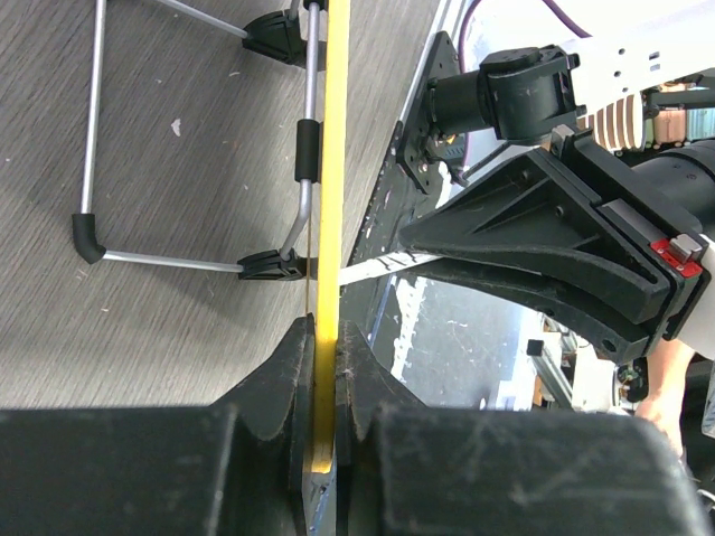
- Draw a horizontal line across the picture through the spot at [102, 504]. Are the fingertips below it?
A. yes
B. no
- B.
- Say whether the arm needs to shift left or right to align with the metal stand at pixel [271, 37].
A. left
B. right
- A.
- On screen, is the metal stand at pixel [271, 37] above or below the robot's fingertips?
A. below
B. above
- B.
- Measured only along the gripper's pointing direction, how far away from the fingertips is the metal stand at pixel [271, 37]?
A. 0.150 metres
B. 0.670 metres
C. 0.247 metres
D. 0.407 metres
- C.
